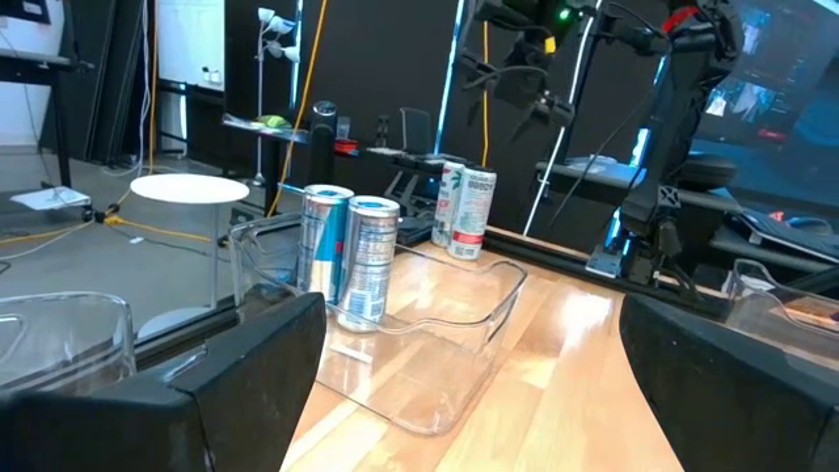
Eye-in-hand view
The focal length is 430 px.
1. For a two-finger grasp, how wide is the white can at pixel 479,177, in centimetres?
Approximately 5.6 cm.
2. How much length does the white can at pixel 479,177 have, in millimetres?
It's 158 mm long.
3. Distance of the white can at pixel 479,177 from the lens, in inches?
About 26.9 in.
